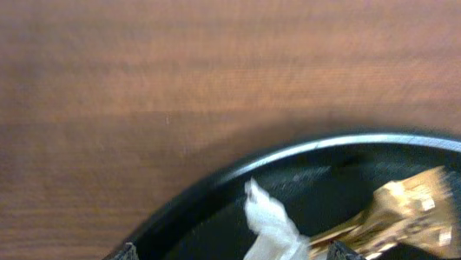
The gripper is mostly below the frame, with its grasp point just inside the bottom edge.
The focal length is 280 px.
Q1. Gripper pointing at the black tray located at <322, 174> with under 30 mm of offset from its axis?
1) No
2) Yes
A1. 1) No

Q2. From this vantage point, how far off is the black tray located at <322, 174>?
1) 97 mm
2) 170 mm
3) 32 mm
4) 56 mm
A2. 2) 170 mm

